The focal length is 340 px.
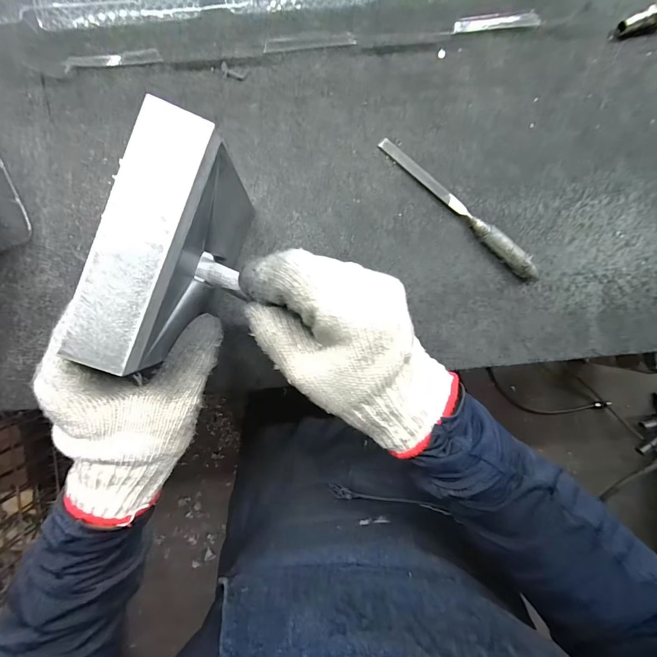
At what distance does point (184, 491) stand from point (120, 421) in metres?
0.986

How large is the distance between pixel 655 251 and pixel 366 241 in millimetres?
269

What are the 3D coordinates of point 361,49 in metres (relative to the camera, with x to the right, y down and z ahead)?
(0.028, -0.238, 0.294)

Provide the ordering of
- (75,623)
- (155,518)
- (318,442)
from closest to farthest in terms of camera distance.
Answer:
(75,623), (318,442), (155,518)

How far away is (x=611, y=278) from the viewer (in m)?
0.318

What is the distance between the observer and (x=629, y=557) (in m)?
0.216

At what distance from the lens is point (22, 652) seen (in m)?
0.208

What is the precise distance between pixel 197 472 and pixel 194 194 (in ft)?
3.435

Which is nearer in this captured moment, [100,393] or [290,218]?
[100,393]

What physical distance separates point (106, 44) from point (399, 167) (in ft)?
0.859

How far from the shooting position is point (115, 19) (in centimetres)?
28.2

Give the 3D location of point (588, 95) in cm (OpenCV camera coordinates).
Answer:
(23.2, -20.7, 30.7)

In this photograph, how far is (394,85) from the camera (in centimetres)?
29.7

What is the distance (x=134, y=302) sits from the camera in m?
0.168

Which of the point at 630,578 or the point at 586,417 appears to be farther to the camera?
the point at 586,417

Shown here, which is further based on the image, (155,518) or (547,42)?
(155,518)

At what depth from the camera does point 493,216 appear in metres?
0.307

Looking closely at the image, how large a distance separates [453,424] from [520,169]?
240 mm

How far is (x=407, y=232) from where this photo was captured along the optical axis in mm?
304

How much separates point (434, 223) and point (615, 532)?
257mm

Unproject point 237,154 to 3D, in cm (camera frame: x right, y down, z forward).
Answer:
(-7.7, -14.7, 29.2)

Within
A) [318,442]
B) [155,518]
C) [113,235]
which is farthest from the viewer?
[155,518]

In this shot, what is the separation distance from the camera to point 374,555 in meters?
0.261
